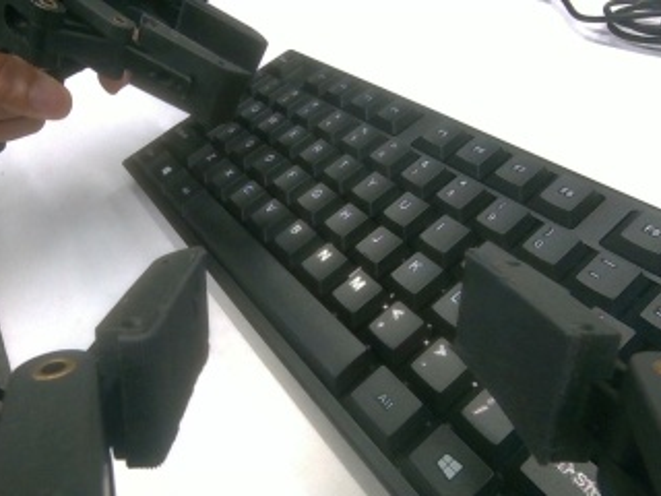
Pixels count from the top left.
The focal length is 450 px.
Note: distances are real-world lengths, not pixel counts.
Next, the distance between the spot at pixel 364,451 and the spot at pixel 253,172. About 13.6 centimeters.
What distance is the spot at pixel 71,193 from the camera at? About 26.4 centimeters.
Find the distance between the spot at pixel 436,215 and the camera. About 17.6 centimeters.
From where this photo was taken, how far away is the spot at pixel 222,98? About 16.8 centimeters.
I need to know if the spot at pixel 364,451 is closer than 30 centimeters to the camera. Yes.
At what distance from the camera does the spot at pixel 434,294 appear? About 15.6 centimeters.
